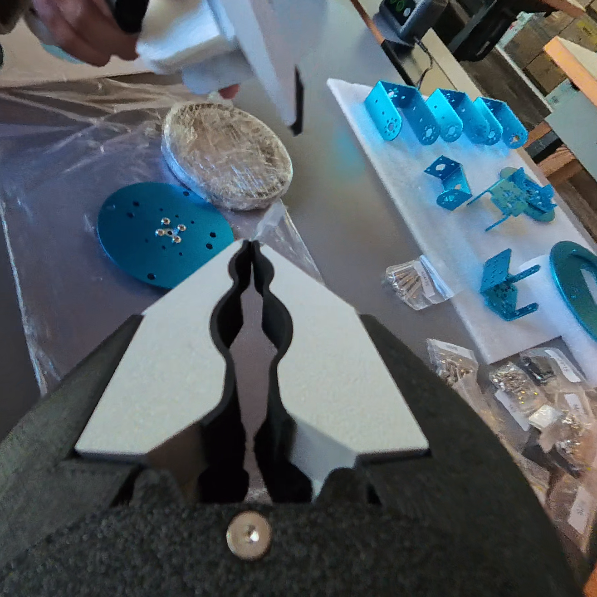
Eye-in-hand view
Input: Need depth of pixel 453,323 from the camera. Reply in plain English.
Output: Around 29.9 cm.
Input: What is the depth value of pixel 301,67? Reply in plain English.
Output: 37.4 cm.
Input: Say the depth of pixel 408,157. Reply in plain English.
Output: About 37.7 cm.
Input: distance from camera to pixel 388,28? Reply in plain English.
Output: Close to 53.2 cm.
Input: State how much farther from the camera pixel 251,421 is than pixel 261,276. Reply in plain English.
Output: It's 6.7 cm deeper.
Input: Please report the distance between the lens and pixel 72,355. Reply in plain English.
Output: It's 15.9 cm away.
